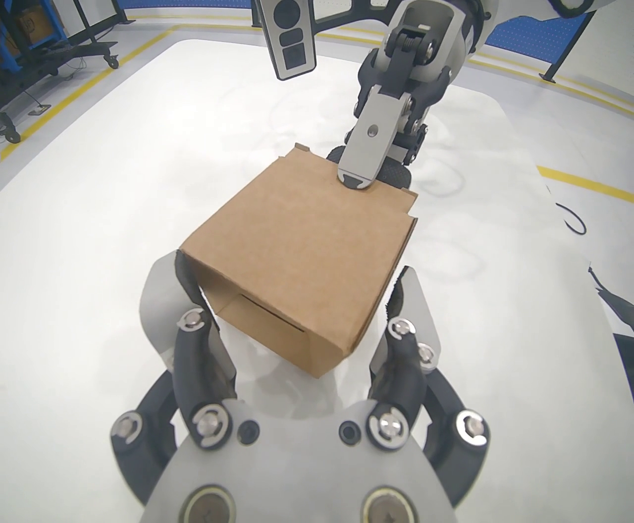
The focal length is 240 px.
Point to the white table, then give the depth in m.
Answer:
[99, 174], 0.224 m

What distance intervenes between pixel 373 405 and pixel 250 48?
0.557 meters

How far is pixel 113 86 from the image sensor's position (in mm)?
1528

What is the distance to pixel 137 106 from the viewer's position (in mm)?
290

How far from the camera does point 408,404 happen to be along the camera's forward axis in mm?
65

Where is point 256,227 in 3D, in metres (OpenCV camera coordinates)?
(-0.021, -0.017, 0.108)

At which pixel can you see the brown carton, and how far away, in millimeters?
[301, 233], 109 millimeters

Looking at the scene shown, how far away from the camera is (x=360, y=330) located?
9.0cm

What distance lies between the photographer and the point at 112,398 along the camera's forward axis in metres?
0.130

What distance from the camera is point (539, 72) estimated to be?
7.127 ft

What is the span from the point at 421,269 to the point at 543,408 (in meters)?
0.125

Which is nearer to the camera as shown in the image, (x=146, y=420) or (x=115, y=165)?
(x=146, y=420)

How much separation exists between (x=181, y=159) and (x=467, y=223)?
0.298 metres

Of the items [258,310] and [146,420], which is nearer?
[146,420]

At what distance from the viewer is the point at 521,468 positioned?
0.416 feet

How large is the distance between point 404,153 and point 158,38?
3.136 m

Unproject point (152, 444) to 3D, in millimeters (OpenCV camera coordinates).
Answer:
(-44, 52, 65)

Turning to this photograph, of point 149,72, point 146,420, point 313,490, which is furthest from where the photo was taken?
point 149,72

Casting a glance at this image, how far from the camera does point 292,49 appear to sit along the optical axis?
0.166 meters
